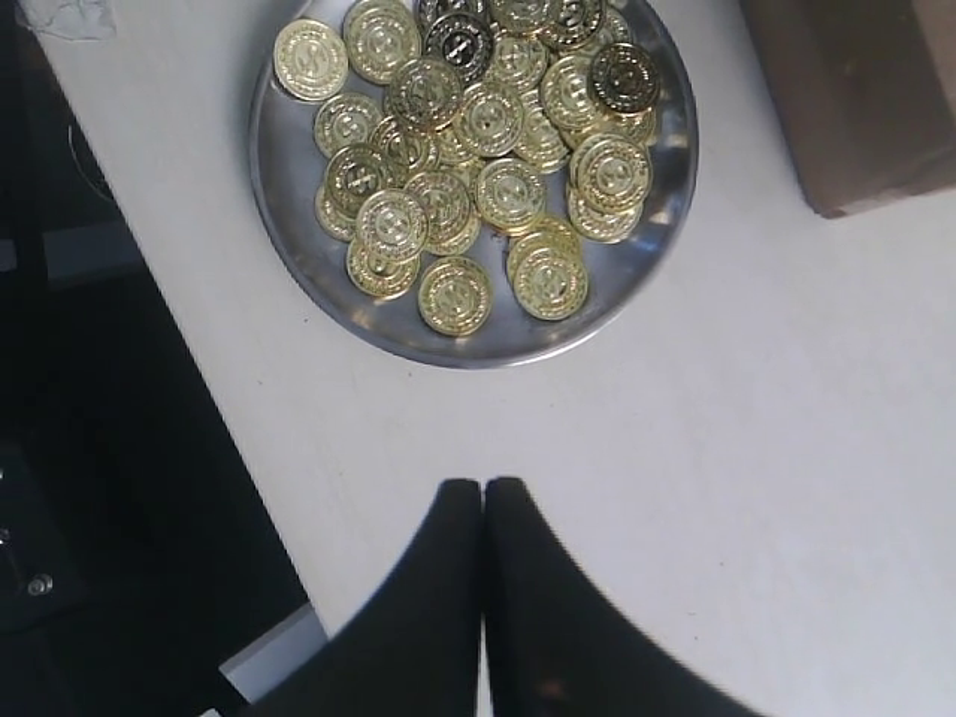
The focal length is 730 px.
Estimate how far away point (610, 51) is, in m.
0.336
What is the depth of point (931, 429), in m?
0.350
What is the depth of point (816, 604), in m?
0.348
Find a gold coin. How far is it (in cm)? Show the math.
Location: (309, 59)
Endpoints: (274, 60), (347, 60)
Apparent span = 347 - 274 = 73 px
True span ~ 3.2 cm
Depth = focal length * true span / apparent span = 730 * 3.2 / 73 = 32.0 cm
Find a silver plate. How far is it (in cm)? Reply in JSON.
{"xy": [287, 160], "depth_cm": 33.8}
